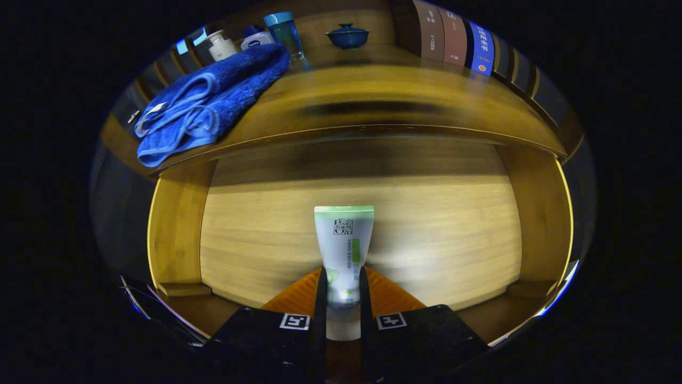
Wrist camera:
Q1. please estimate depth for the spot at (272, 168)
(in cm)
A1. Approx. 22.7 centimeters

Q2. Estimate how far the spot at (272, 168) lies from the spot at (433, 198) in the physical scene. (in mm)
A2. Approx. 215 millimeters

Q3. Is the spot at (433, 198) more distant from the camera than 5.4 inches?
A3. Yes

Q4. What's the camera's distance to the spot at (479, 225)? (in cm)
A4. Approx. 16.3 centimeters

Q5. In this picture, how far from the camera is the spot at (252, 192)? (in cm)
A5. Approx. 21.9 centimeters

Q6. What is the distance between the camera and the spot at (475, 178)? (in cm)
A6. Approx. 18.4 centimeters

